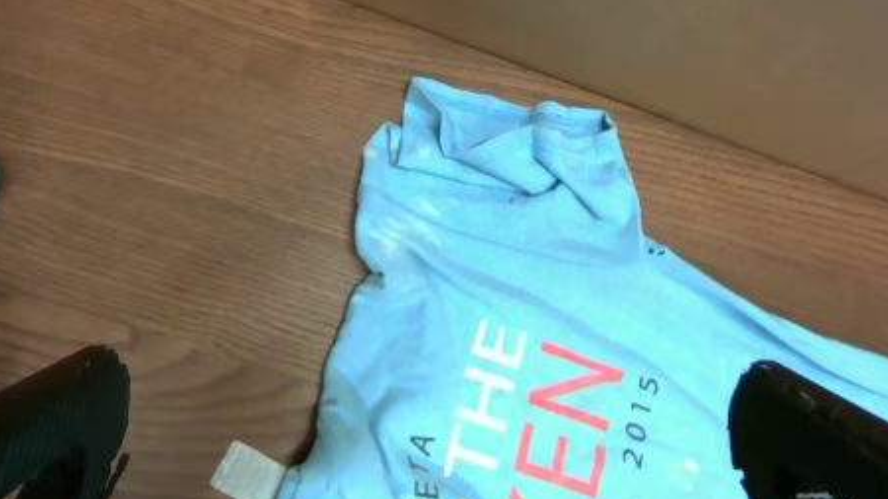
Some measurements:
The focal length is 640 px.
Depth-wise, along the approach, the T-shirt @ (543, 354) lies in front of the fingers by 9.8 in.
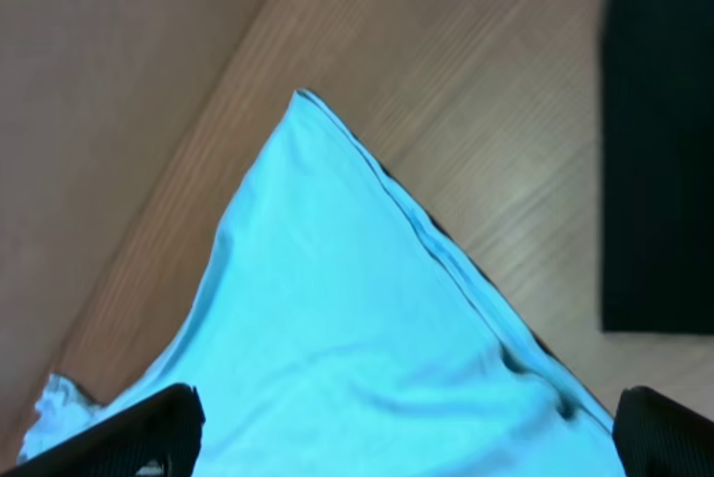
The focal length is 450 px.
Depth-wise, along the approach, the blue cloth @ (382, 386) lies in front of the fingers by 7.7 in.
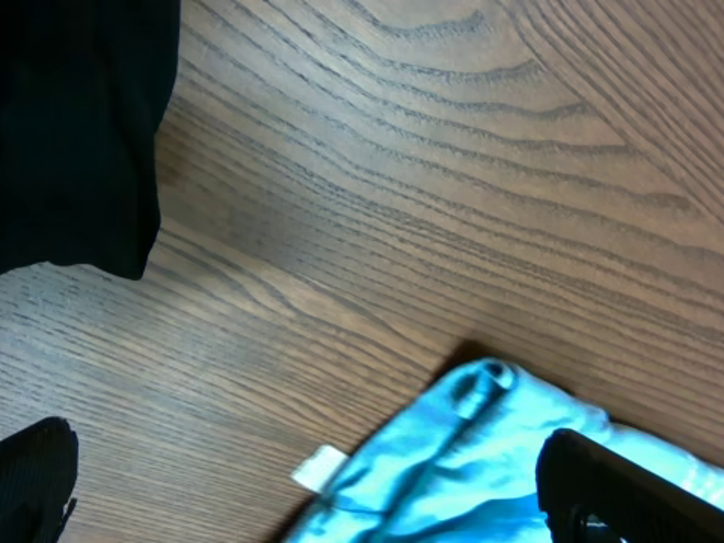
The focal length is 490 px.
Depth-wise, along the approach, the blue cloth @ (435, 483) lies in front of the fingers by 4.1 in.
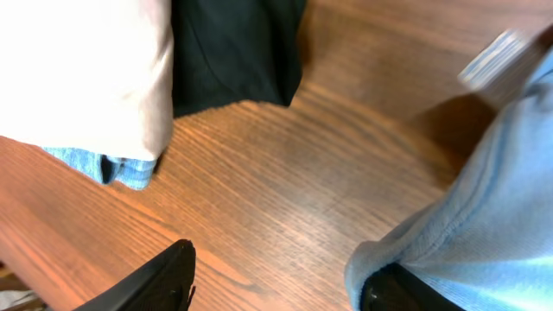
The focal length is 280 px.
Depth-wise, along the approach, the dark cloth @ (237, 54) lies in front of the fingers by 2.2 in.
